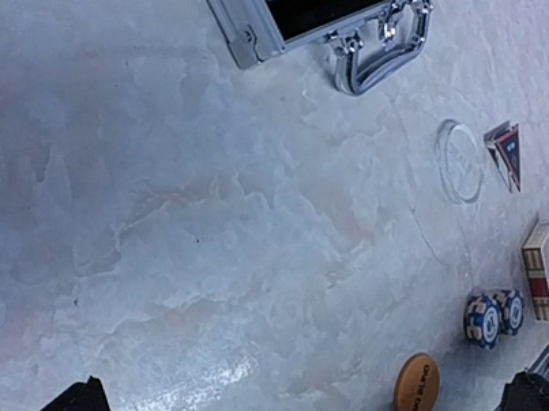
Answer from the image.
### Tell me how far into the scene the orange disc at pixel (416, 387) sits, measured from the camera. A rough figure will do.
12 inches

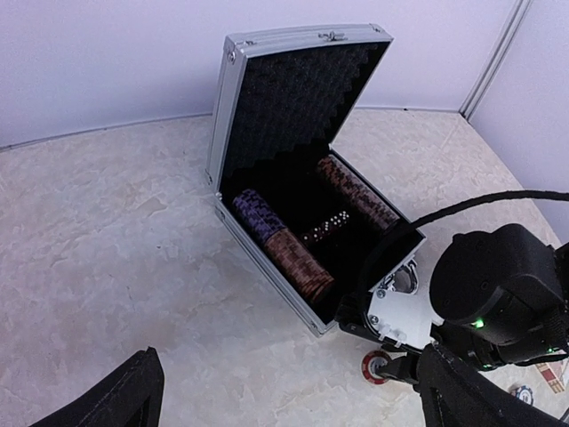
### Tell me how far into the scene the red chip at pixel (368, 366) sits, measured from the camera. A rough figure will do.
12 inches

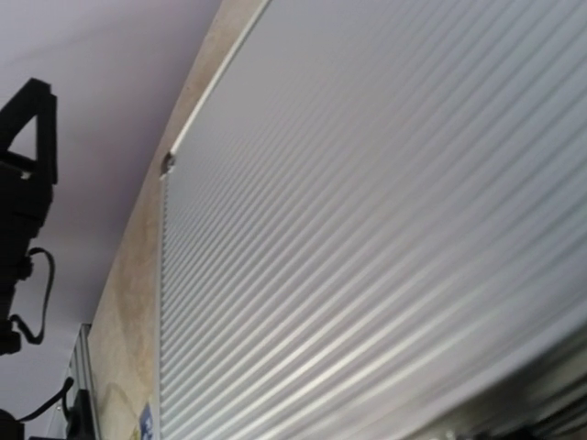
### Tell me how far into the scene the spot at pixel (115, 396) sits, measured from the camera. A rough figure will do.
17 inches

